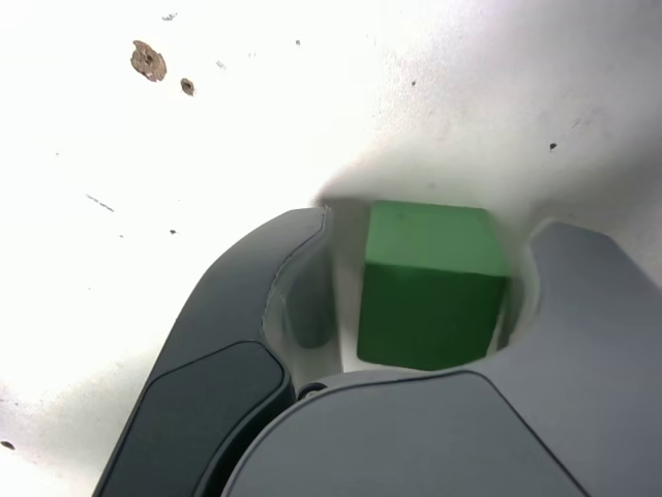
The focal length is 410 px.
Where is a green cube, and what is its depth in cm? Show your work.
Pixel: (428, 281)
Edge pixels: (363, 281), (506, 293)
Size in pixels = sqrt((506 - 363)^2 + (293 - 281)^2) = 144 px
Physical size ≈ 4.0 cm
Depth = focal length * physical size / size in pixels = 410 * 4.0 / 144 = 11.4 cm
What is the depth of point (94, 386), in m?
0.239
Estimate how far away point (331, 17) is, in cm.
11.7
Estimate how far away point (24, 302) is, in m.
0.208
